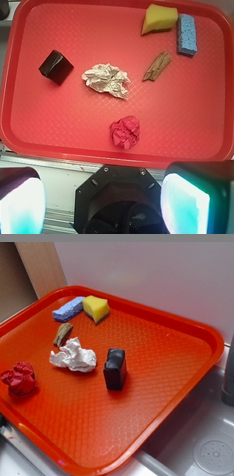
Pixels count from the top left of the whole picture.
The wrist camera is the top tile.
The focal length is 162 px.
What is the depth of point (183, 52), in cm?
28.1
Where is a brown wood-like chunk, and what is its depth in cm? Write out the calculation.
Position in the image: (156, 65)
Edge pixels: (146, 80), (168, 52)
Size in pixels = sqrt((168 - 146)**2 + (80 - 52)**2) = 36 px
Actual size ~ 6.3 cm
Depth = focal length * actual size / size in pixels = 162 * 6.3 / 36 = 28.4 cm
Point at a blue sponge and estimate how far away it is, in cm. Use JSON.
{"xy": [186, 35], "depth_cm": 27.2}
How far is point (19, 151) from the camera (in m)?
0.27
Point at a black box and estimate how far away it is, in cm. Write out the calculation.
Position in the image: (56, 66)
Edge pixels: (48, 78), (64, 57)
Size in pixels = sqrt((64 - 48)**2 + (78 - 57)**2) = 26 px
Actual size ~ 4.1 cm
Depth = focal length * actual size / size in pixels = 162 * 4.1 / 26 = 25.5 cm
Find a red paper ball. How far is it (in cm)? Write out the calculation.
Position in the image: (124, 131)
Edge pixels: (123, 117), (127, 149)
Size in pixels = sqrt((127 - 123)**2 + (149 - 117)**2) = 32 px
Actual size ~ 5.2 cm
Depth = focal length * actual size / size in pixels = 162 * 5.2 / 32 = 26.3 cm
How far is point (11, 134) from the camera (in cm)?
28.1
